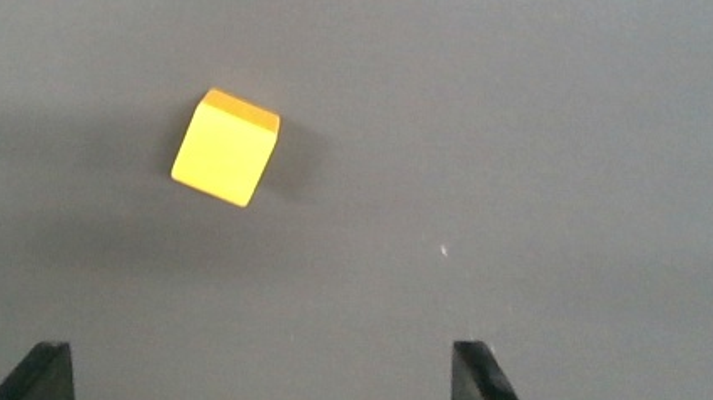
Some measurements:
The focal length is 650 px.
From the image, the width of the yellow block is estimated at 0.050 metres.
